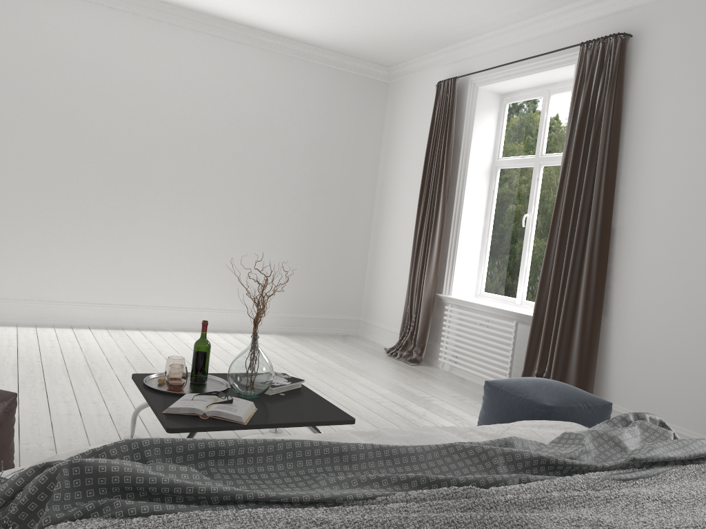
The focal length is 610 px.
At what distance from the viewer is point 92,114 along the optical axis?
215 inches

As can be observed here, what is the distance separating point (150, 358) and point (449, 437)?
11.1 ft

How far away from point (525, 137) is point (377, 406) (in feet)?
9.36

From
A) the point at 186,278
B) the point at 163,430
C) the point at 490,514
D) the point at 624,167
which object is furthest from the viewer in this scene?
the point at 186,278

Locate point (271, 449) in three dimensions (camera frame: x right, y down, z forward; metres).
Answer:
(-0.18, 0.41, 1.37)

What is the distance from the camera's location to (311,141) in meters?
6.52

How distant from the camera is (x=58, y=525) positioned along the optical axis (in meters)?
1.02

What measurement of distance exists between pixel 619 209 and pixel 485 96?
2.00 meters

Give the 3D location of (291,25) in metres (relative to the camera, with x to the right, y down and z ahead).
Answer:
(-0.58, -2.26, 5.80)

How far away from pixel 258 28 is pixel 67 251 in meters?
2.78

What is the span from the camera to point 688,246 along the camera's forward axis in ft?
12.1

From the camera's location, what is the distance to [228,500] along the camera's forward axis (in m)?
1.21

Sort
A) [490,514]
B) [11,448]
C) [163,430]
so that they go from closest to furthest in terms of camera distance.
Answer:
[490,514] → [11,448] → [163,430]

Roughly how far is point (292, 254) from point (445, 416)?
9.85ft

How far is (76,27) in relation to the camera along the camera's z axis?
5.34 m

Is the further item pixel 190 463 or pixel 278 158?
pixel 278 158

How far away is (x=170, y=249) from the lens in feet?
19.4

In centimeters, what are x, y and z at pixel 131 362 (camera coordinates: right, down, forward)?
(-162, 72, 447)

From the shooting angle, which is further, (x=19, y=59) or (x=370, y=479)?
(x=19, y=59)

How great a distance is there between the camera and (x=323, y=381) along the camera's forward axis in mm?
4595

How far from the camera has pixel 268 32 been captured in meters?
6.06

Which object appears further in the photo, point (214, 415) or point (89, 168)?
point (89, 168)

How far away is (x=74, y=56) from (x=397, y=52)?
3.03 metres
